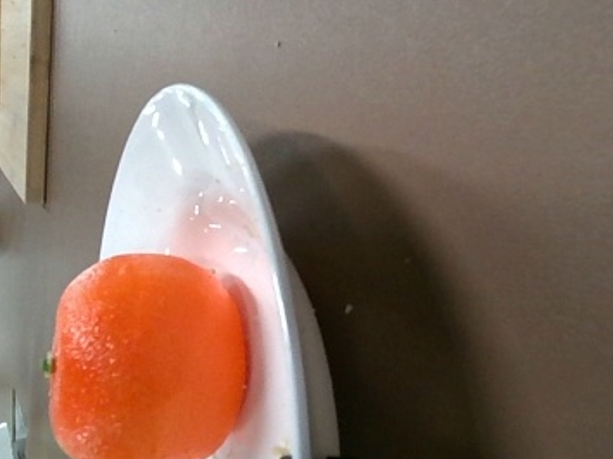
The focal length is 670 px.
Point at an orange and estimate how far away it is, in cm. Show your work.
Pixel: (147, 356)
Edge pixels: (49, 365), (246, 365)
Size in the image = 246 - 49 = 197 px
Real size: about 5.6 cm
Distance = focal length * real size / size in the image = 670 * 5.6 / 197 = 19.0 cm
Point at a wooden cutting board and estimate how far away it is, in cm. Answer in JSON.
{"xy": [18, 123], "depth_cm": 63.0}
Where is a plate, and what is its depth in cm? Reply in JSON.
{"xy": [190, 201], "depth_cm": 23.1}
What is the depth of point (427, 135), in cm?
16.1
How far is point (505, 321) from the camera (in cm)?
14.1
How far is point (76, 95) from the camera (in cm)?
48.2
